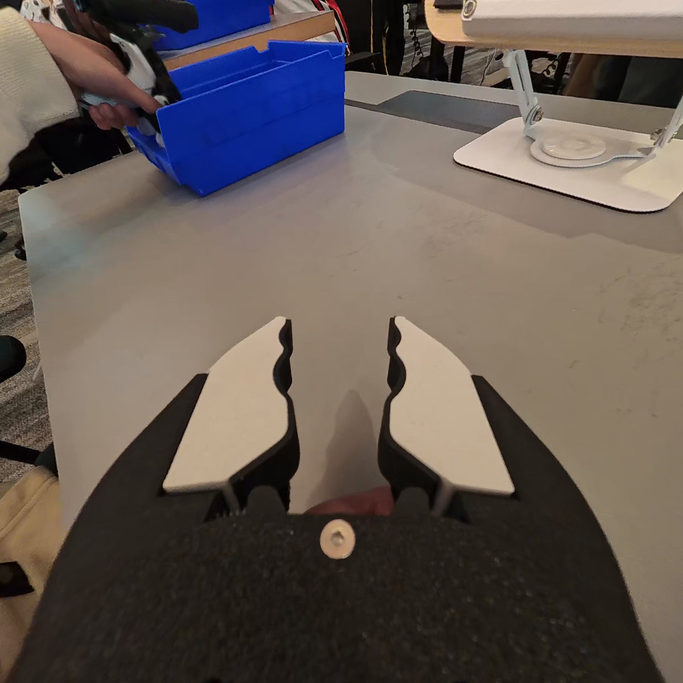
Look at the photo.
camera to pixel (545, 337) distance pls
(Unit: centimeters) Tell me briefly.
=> From where the picture was taken, pixel (545, 337) is about 20.1 cm away.
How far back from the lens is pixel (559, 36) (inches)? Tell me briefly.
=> Along the camera's viewing axis, pixel (559, 36) is 8.7 in out.
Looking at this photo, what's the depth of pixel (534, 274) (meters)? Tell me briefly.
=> Pixel (534, 274) appears at a camera distance of 0.236 m.
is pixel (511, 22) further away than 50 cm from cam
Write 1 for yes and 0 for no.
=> 0
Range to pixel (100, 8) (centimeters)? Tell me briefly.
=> From the lens, pixel (100, 8) is about 31.5 cm away.
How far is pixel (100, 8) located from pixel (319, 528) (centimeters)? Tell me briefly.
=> Straight-line distance, pixel (100, 8) to pixel (319, 528): 54.6 cm.
